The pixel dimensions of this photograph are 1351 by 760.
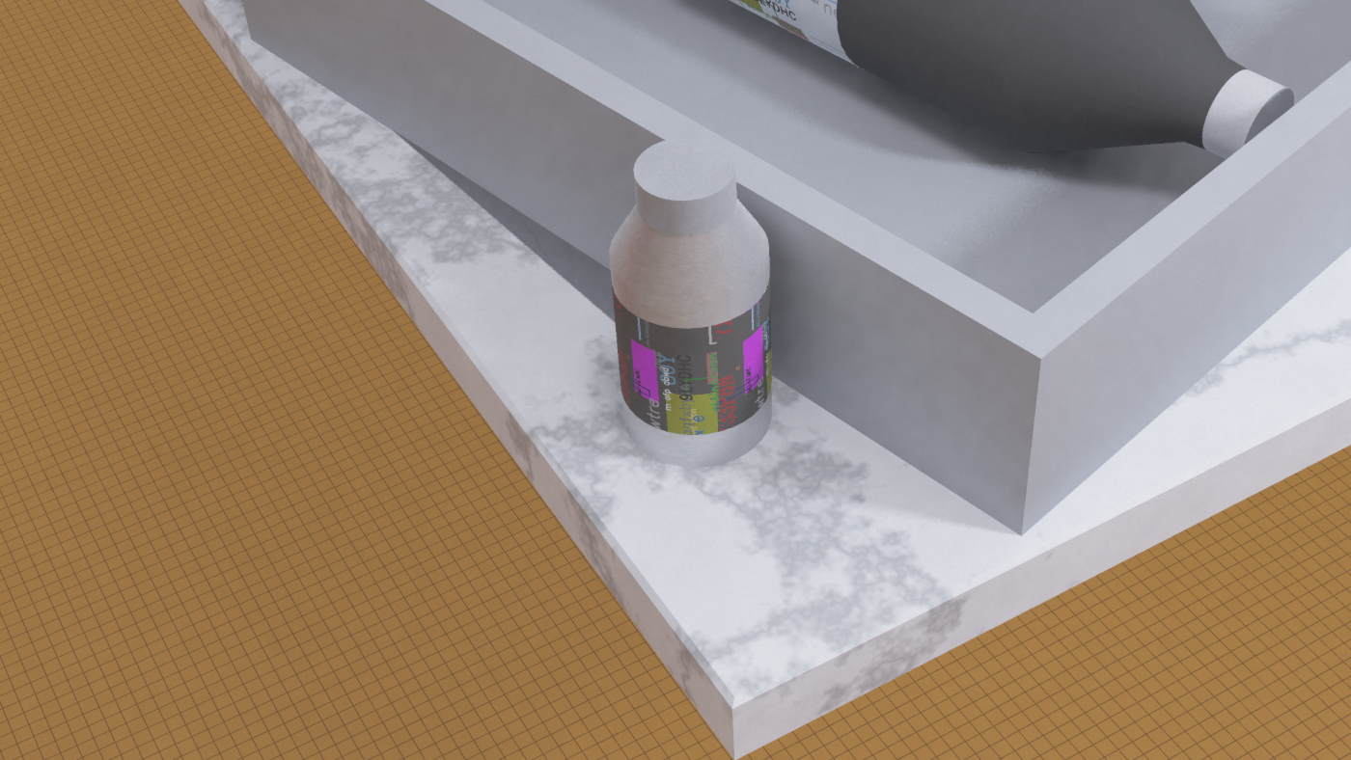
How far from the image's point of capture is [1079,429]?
0.606 meters

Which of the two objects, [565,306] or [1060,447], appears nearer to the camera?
[1060,447]

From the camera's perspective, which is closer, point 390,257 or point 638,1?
point 390,257

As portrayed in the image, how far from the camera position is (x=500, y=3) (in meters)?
0.832

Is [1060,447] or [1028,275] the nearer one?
[1060,447]

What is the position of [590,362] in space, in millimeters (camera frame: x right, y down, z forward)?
(-29, -6, 678)

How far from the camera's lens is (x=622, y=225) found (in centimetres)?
60.7

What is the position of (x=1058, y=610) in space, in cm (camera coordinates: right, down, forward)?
(31.4, 18.9, 164.6)

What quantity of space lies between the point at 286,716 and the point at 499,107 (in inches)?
39.40

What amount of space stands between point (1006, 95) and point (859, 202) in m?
0.067

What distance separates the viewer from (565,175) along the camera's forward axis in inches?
27.52

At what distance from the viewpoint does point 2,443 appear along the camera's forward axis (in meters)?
1.843

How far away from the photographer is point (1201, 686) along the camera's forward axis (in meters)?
1.585

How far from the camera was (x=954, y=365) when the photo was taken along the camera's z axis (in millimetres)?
592

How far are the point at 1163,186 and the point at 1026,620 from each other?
95.8cm

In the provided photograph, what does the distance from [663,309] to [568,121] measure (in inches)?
4.40

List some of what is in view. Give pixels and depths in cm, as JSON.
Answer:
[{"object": "bottle", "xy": [692, 309], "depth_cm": 59.3}]

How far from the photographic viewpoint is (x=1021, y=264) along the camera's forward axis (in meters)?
0.699
